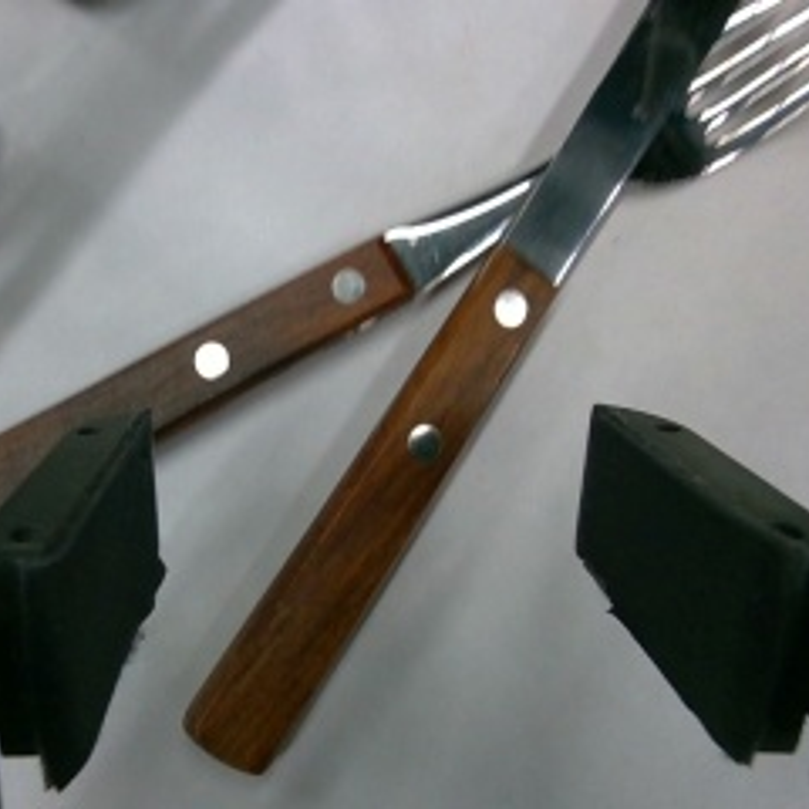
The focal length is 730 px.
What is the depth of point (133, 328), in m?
0.134
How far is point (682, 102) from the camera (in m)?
0.136
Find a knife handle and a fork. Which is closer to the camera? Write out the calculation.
Knife handle: pixel (257, 696), depth ≈ 11.7 cm
Fork: pixel (793, 42), depth ≈ 14.1 cm
Comparison: 11.7 < 14.1
Answer: knife handle
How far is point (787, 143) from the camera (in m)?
0.139
